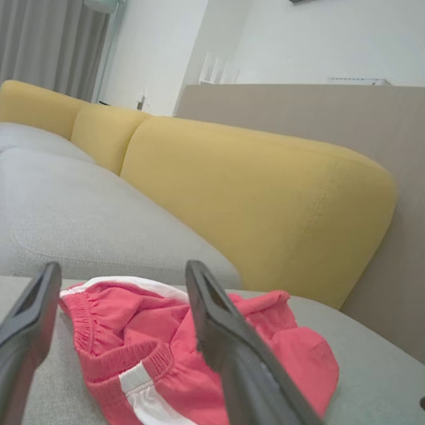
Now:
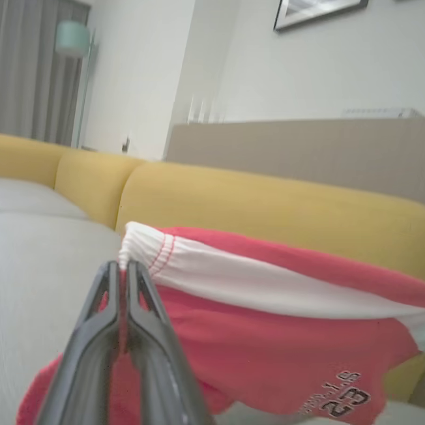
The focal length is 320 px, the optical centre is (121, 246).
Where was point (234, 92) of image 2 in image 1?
[246, 58]
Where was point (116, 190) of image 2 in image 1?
[124, 139]
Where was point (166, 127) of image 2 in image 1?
[179, 86]
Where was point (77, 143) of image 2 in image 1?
[96, 100]
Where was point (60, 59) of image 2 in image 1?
[88, 13]
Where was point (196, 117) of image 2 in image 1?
[207, 78]
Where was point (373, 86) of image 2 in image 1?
[366, 59]
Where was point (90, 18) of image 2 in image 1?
out of view
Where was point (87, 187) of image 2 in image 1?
[99, 138]
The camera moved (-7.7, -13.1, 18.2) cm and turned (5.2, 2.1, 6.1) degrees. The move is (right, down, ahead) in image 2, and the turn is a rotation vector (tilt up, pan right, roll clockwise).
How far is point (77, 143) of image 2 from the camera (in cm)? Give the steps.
Same point in image 1: (96, 100)
Lens distortion: small
Without the rotation = (96, 100) rotated by (-5.2, -2.1, -6.1) degrees = (72, 137)
Disparity in y = 137 − 143 = -6 px, too small to triangulate
Depth by eye ≈ 320.1 cm
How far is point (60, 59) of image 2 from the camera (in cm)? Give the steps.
Same point in image 1: (88, 13)
Lens distortion: too large to triangulate
Depth by eye ≈ 313.0 cm
